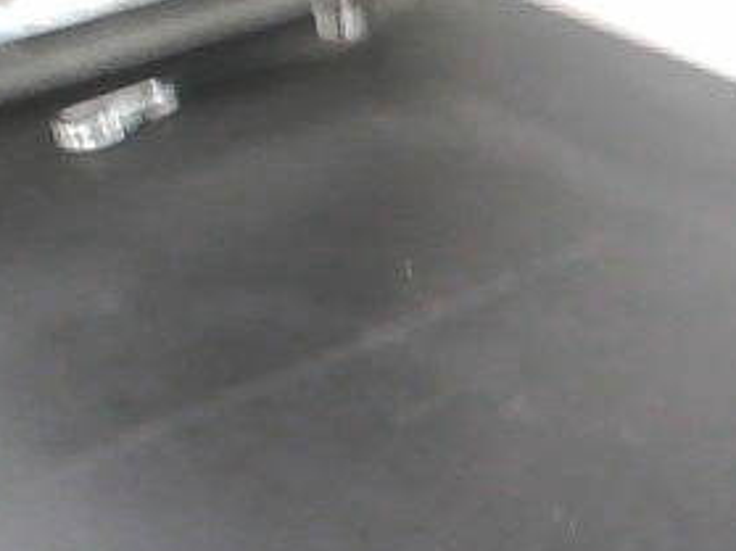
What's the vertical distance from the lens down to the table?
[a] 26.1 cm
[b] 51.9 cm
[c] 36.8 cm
[c] 36.8 cm
